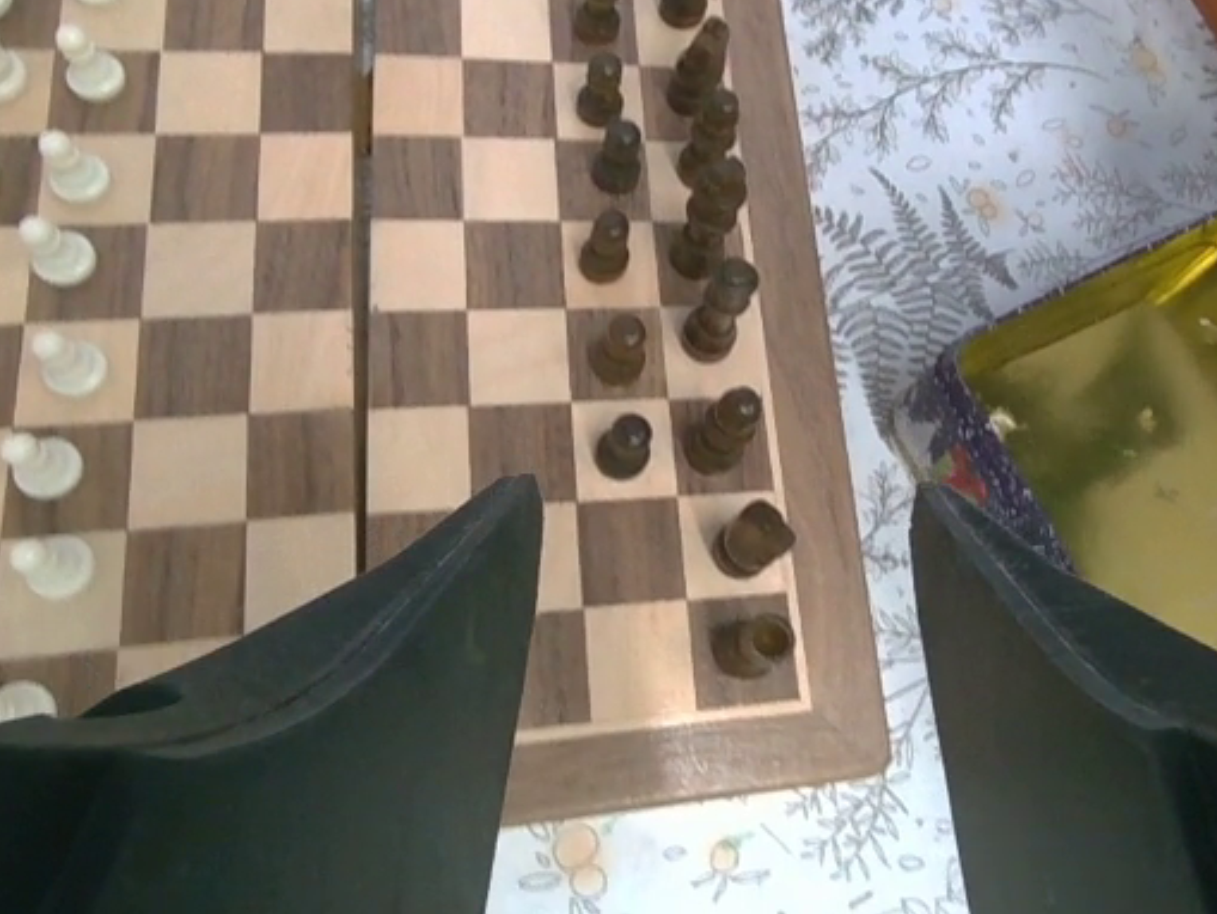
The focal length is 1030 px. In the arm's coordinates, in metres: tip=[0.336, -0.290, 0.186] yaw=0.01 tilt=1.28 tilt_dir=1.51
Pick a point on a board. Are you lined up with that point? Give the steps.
Board: pixel (646, 733)
Spot straight below the gripper: (615, 648)
Offset right in the picture ≈ 0.010 m
Offset up in the picture ≈ -0.022 m
Picture right, in the arm's axes = (cos(yaw), sin(yaw)) = (cos(0.01), sin(0.01)) = (1.000, 0.010)
Picture up, in the arm's axes = (-sin(yaw), cos(yaw)) = (-0.010, 1.000)
Move = offset right × picture right + offset up × picture up = 0.010 × (1.000, 0.010) + (-0.022) × (-0.010, 1.000) = (0.010, -0.022) m
Goal = tip + move = (0.336, -0.290) + (0.010, -0.022) = (0.346, -0.312) m
Distance to move = √(0.010² + (-0.022)²) = 0.024 m
Lined up (within 0.02 m)? 0.024 ≥ 0.02, so no
